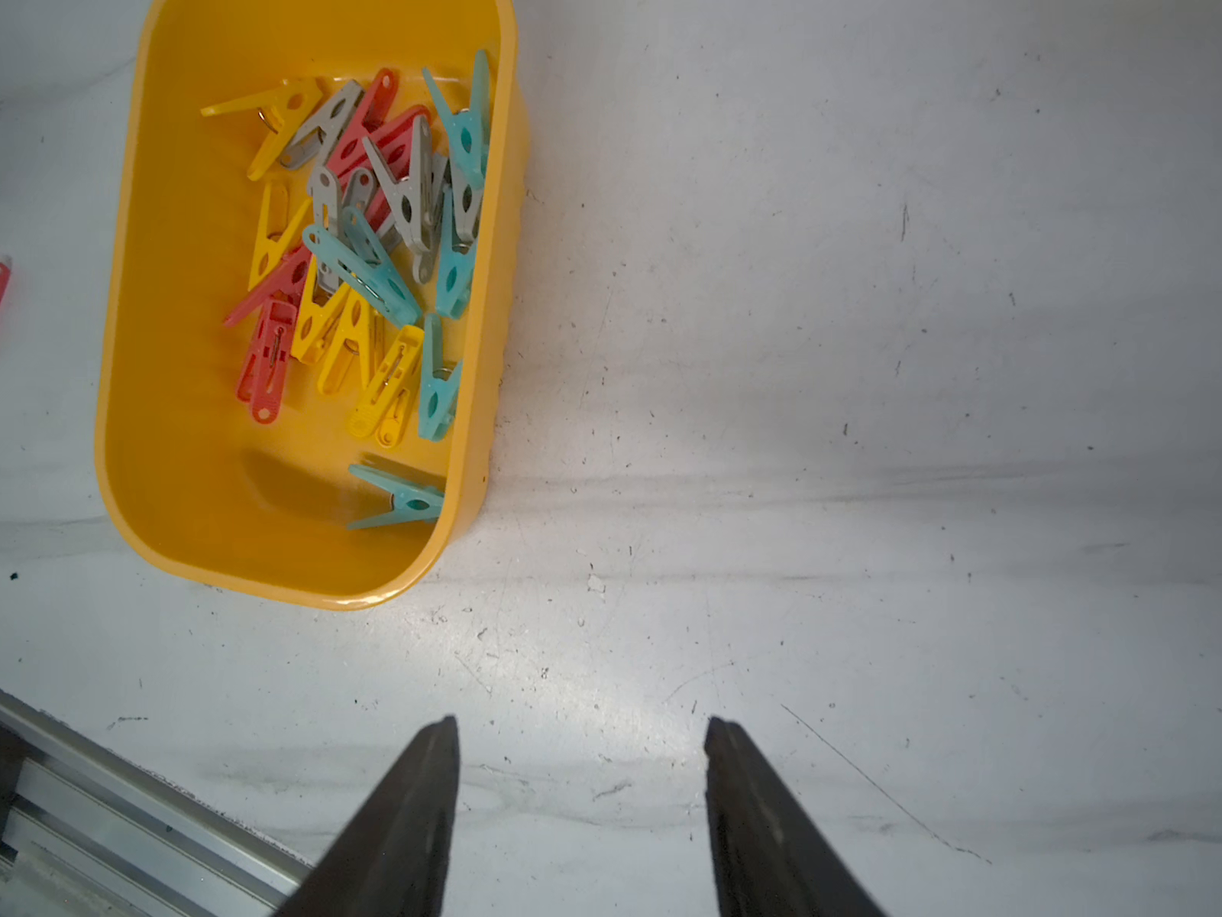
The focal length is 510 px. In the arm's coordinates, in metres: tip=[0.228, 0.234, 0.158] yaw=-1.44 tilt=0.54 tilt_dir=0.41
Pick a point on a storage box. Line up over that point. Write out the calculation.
Storage box: at (201, 485)
Where the gripper would land: (637, 593)
Offset right in the image ≈ -0.212 m
Offset up in the image ≈ 0.044 m
Image right, in the arm's axes = (cos(yaw), sin(yaw)) = (cos(-1.44), sin(-1.44)) = (0.130, -0.991)
Image up, in the arm's axes = (-sin(yaw), cos(yaw)) = (0.991, 0.130)
Move = offset right × image right + offset up × image up = -0.212 × (0.130, -0.991) + 0.044 × (0.991, 0.130) = (0.016, 0.216) m
Target = tip + move = (0.228, 0.234) + (0.016, 0.216) = (0.244, 0.450) m
Distance to move = √(0.016² + 0.216²) = 0.217 m
Lined up to begin with (within 0.02 m)? 0.217 ≥ 0.02, so no
